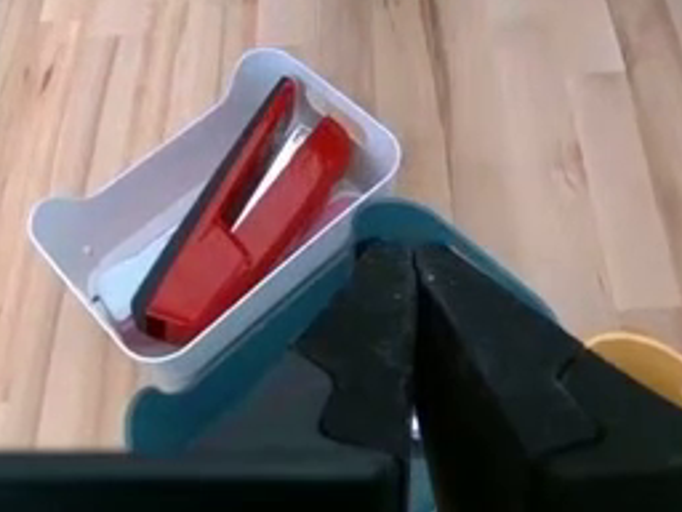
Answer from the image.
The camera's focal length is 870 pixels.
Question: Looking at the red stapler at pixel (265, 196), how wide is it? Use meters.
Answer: 0.06 m

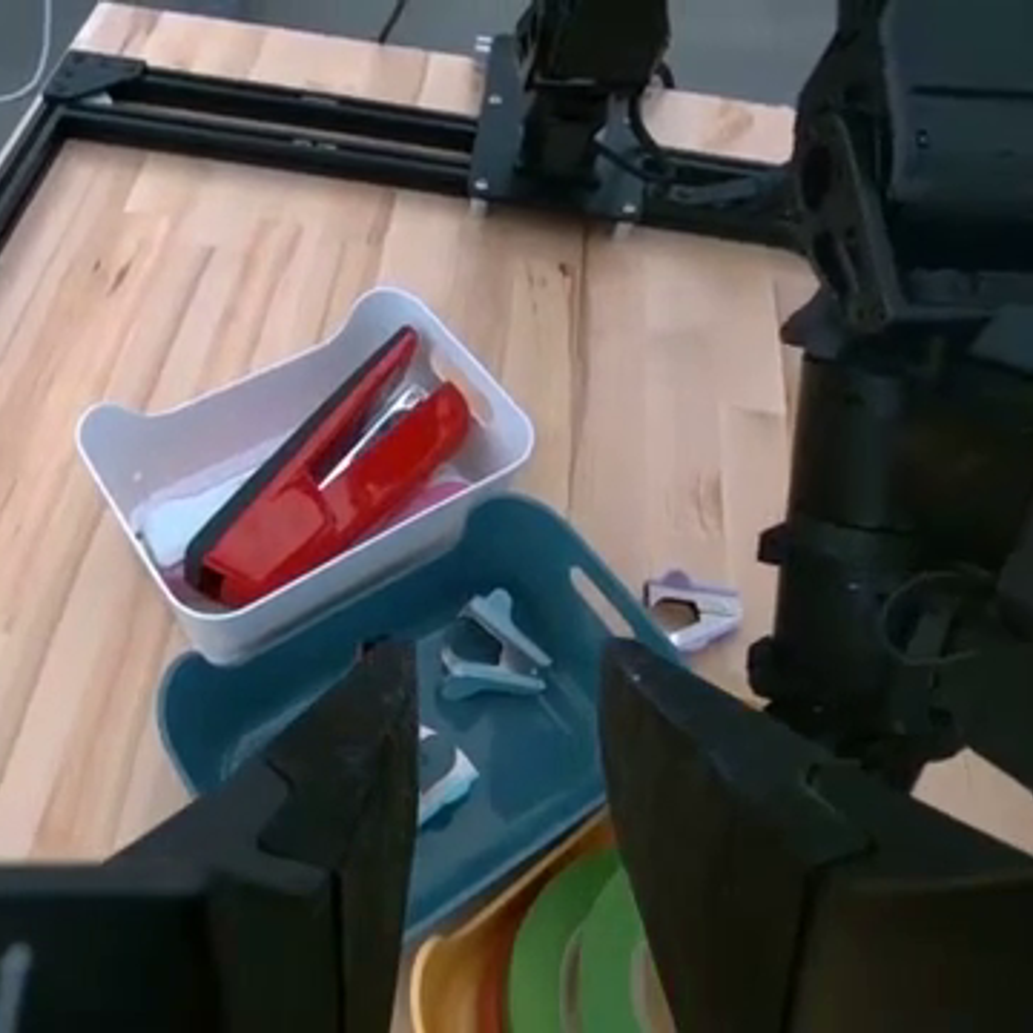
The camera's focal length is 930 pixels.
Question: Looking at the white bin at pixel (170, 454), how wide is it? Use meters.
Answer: 0.20 m

